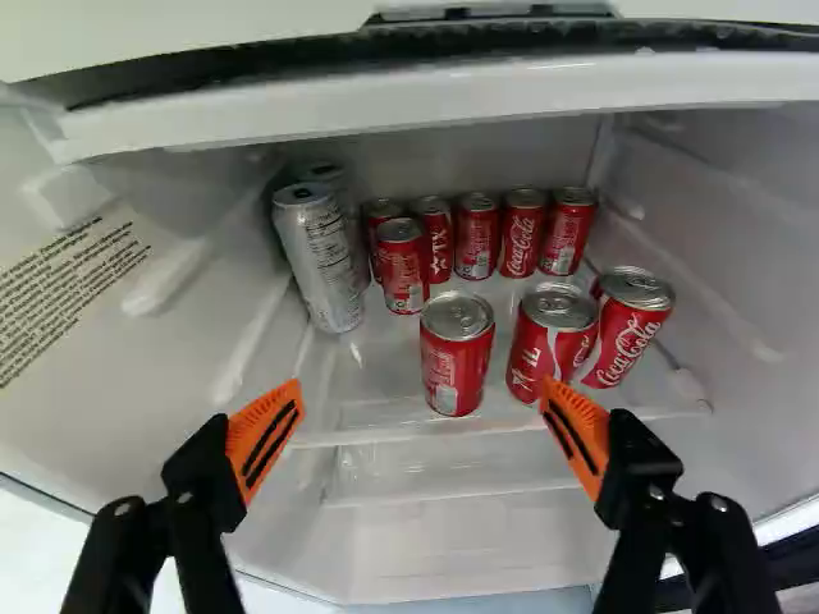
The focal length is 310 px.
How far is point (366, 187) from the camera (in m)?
0.382
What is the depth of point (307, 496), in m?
0.346
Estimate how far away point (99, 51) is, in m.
0.090
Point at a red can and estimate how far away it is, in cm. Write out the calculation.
Position in the image: (457, 353)
Edge pixels: (421, 354), (490, 354)
Apparent size = 490 - 421 = 69 px
True size ≈ 5.2 cm
Depth = focal length · true size / apparent size = 310 · 5.2 / 69 = 23.4 cm
